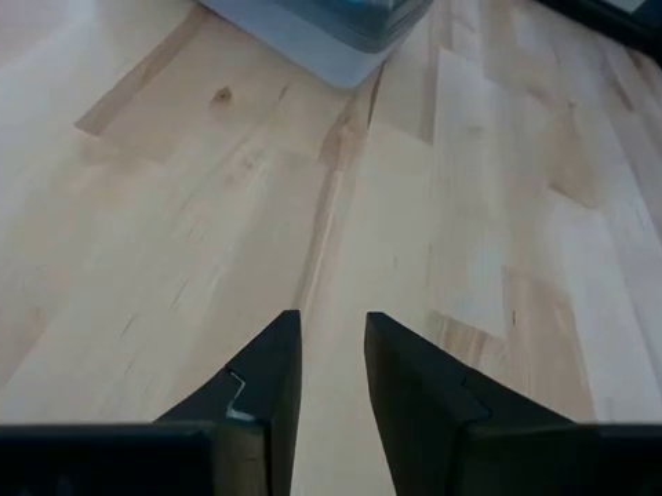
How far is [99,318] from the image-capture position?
14.4cm

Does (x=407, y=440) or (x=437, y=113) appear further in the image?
(x=437, y=113)

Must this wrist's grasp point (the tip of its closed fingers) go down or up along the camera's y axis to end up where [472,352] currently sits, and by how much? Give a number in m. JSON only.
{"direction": "down", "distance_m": 0.025}

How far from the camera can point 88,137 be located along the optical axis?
18.7 centimetres

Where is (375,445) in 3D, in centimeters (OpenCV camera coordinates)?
(1.5, 6.9, 15.7)

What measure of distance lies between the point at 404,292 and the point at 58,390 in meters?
0.142

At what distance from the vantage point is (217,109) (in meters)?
0.230

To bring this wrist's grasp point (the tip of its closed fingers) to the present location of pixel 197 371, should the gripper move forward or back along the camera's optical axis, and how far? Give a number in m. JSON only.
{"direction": "forward", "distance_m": 0.038}

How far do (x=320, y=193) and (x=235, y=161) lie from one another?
0.146 feet

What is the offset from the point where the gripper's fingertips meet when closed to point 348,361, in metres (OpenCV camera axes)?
(0.006, 0.023, 0.063)

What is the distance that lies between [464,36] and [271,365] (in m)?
0.433

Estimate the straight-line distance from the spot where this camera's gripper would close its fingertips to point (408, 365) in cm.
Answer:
3.5

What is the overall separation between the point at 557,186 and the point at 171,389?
29.0 centimetres

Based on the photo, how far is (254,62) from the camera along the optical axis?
26.9 cm

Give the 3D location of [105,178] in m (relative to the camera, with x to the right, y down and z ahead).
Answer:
(-0.094, -0.029, 0.178)

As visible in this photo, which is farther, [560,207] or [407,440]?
[560,207]

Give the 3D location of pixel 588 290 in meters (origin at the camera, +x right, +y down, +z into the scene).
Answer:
(0.144, 0.024, 0.263)

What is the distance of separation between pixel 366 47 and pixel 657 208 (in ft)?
0.870

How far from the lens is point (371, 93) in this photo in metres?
0.301

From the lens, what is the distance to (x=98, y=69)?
21.4 centimetres

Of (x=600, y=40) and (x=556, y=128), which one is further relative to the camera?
(x=600, y=40)

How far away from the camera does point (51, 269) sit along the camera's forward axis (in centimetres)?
14.7

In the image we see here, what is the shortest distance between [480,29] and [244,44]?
0.920ft

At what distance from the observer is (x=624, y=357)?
240mm

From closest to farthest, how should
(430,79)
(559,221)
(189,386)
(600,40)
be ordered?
(189,386), (559,221), (430,79), (600,40)

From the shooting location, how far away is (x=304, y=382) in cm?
16.0

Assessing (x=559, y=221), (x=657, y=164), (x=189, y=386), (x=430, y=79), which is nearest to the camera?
(x=189, y=386)
